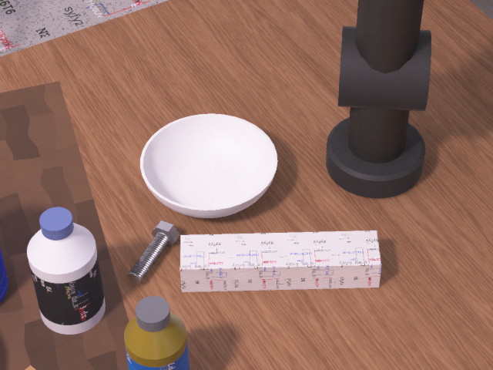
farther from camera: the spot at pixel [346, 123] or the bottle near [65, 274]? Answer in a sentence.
Between the spot at pixel [346, 123] and the bottle near [65, 274], the greater distance from the camera belongs to the spot at pixel [346, 123].
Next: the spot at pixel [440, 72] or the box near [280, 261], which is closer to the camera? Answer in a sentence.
Comparing how far the spot at pixel [440, 72] and the box near [280, 261] are from the camera, the nearer is the box near [280, 261].
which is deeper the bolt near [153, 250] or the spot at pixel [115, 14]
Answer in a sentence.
When the bolt near [153, 250] and the spot at pixel [115, 14] are compared by camera distance, the farther is the spot at pixel [115, 14].
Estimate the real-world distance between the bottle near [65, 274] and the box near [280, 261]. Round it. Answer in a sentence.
The 3D distance between the bottle near [65, 274] and the box near [280, 261] comes to 0.2 m.
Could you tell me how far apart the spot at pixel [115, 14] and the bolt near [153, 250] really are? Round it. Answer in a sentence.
A straight line from the spot at pixel [115, 14] to the bolt near [153, 250] would be 1.6 m long.
